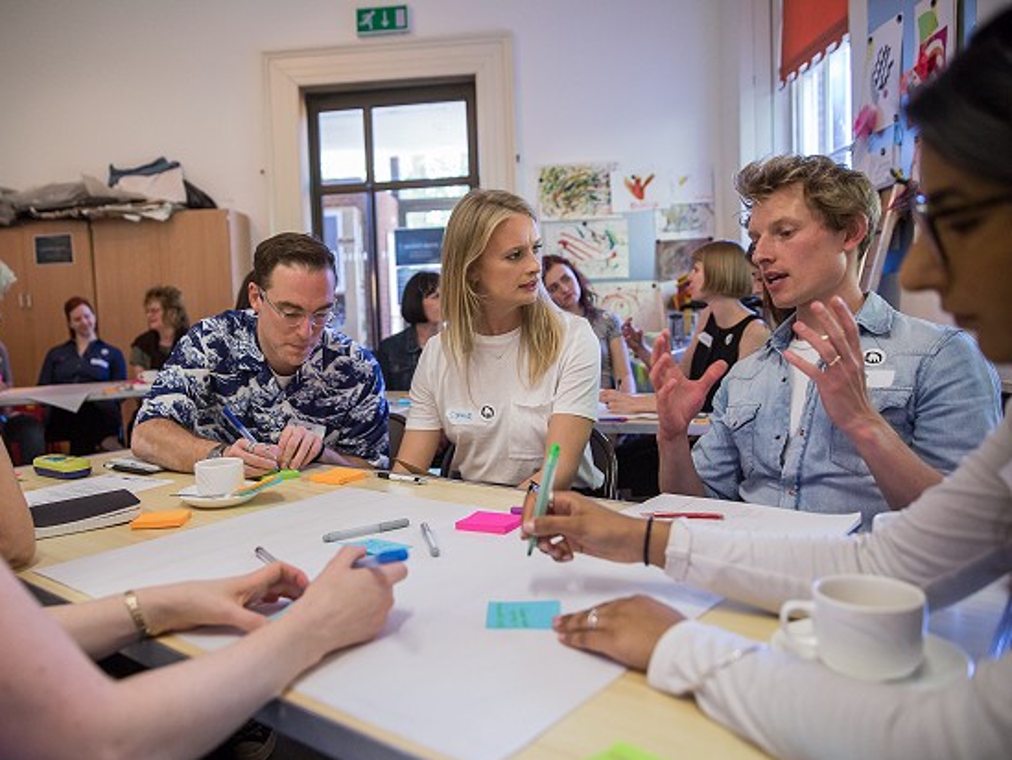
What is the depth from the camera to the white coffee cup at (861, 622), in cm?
75.4
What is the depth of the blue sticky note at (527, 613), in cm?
100.2
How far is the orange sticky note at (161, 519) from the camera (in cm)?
152.9
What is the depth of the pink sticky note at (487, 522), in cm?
140.7
